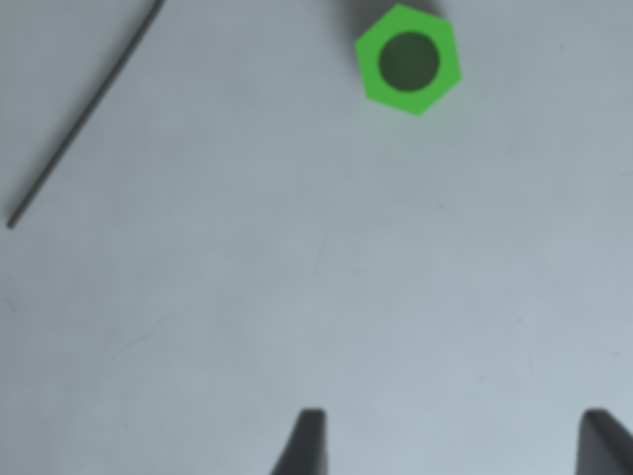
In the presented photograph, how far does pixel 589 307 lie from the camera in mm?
328

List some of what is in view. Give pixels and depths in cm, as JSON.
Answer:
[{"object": "nut", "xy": [408, 22], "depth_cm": 29.2}]

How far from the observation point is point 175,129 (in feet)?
1.09

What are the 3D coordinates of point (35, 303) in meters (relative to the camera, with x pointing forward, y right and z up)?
(0.360, -0.128, -0.030)

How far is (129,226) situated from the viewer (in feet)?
1.14

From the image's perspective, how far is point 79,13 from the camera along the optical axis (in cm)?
32.8

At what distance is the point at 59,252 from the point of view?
0.35 metres

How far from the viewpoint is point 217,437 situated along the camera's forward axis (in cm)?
36.3

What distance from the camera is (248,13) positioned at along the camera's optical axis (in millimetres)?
319

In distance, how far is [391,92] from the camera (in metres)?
0.30
